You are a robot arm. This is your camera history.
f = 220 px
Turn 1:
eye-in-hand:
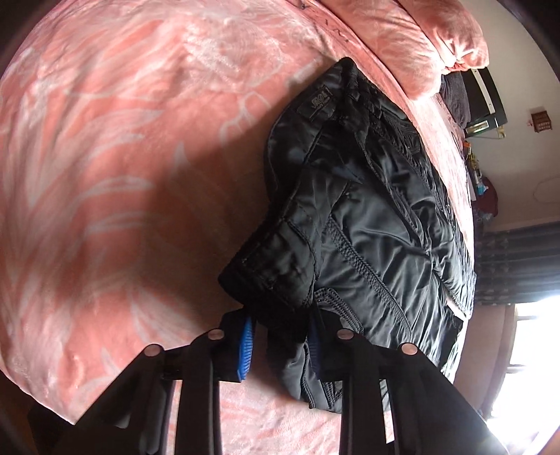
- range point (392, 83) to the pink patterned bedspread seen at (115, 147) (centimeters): 51.5
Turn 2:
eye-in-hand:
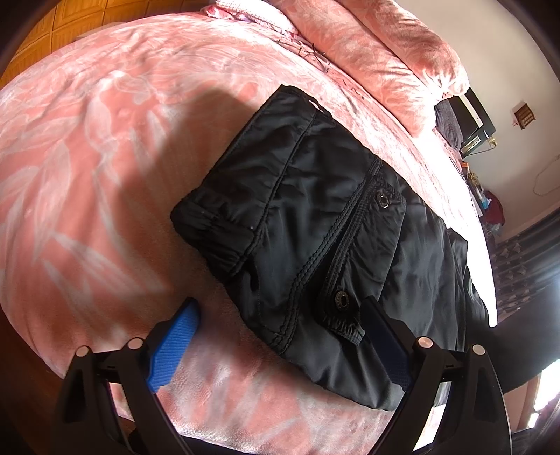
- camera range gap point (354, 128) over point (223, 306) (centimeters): 17.3
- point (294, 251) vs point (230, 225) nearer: point (230, 225)
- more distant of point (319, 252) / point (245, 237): point (319, 252)
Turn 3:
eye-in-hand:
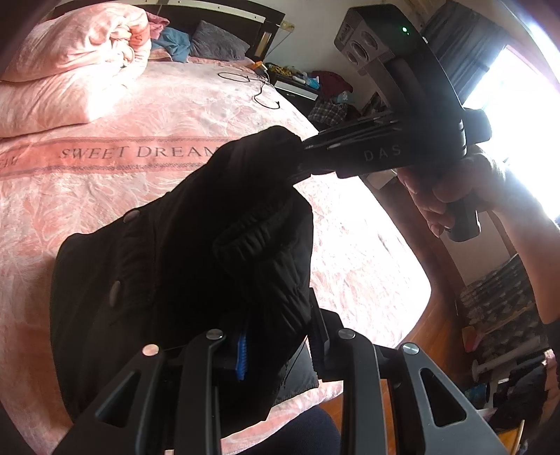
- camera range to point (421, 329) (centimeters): 109.4
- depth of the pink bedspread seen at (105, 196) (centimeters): 28.5
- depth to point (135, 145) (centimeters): 38.0
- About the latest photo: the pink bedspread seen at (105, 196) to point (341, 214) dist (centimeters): 54.1
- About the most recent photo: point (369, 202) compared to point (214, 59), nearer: point (369, 202)
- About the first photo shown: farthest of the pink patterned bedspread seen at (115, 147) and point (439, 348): point (439, 348)
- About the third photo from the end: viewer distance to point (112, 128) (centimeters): 8.5
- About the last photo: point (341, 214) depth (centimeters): 54.4
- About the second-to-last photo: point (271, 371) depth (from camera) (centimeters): 10.6
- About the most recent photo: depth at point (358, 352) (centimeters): 7.1
